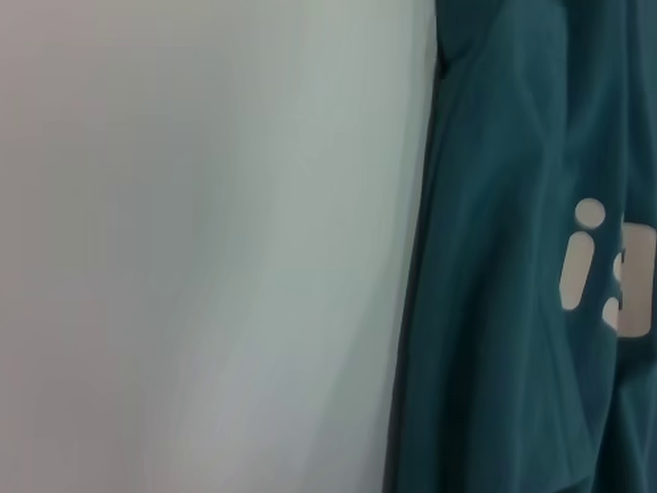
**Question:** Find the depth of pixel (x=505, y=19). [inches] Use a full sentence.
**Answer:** The photo places pixel (x=505, y=19) at a depth of 9.7 inches.

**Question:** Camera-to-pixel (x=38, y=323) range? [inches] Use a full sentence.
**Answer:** The depth at pixel (x=38, y=323) is 4.8 inches.

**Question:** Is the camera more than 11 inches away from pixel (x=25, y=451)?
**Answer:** No.

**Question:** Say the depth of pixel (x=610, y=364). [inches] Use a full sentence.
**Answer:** Measured from the camera, pixel (x=610, y=364) is 13.7 inches away.

